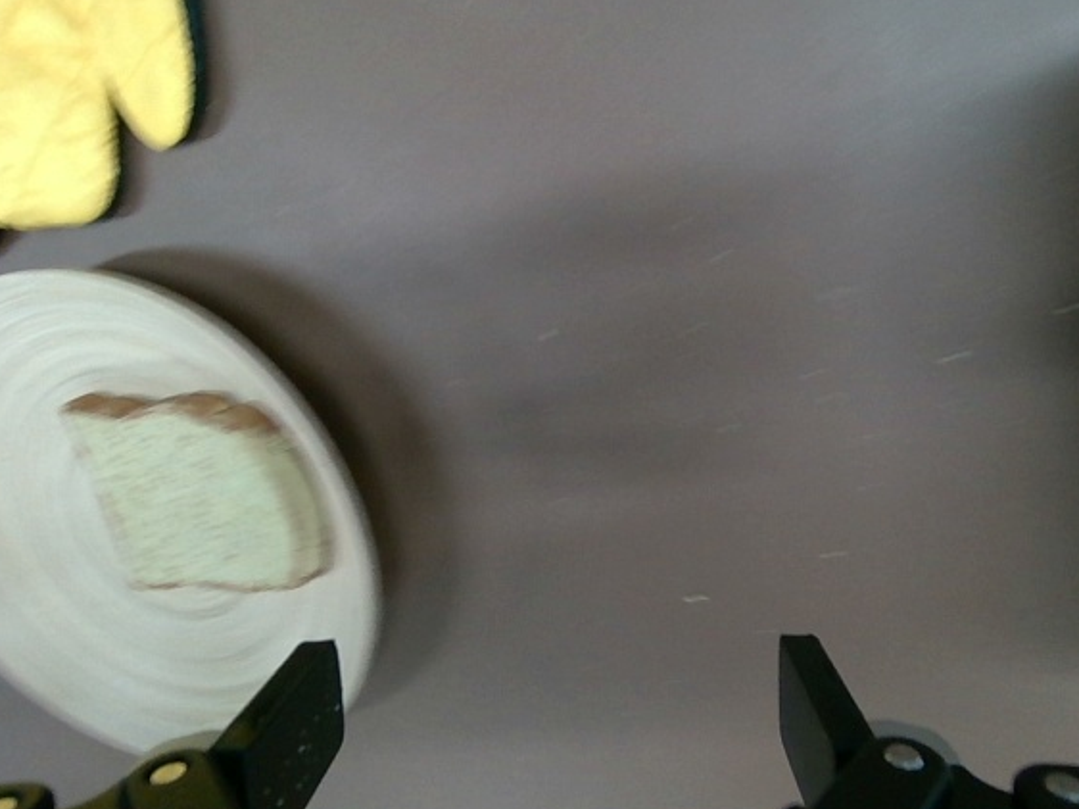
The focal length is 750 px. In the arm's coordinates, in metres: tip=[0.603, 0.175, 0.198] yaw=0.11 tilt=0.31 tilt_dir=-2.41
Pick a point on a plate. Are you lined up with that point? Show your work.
Plate: at (146, 669)
Spot straight below the gripper: (687, 387)
Gap right in the image ~ -0.332 m
Gap up in the image ~ -0.198 m
Image right, in the arm's axes = (cos(yaw), sin(yaw)) = (cos(0.11), sin(0.11)) = (0.994, 0.110)
Image up, in the arm's axes = (-sin(yaw), cos(yaw)) = (-0.110, 0.994)
Move = gap right * image right + gap up * image up = -0.332 * (0.994, 0.110) + (-0.198) * (-0.110, 0.994) = (-0.308, -0.233) m
Goal = tip + move = (0.603, 0.175) + (-0.308, -0.233) = (0.295, -0.058) m
Length of the move = sqrt((-0.308)**2 + (-0.233)**2) = 0.386 m
Lined up (within 0.02 m)? 0.386 >= 0.02, so no
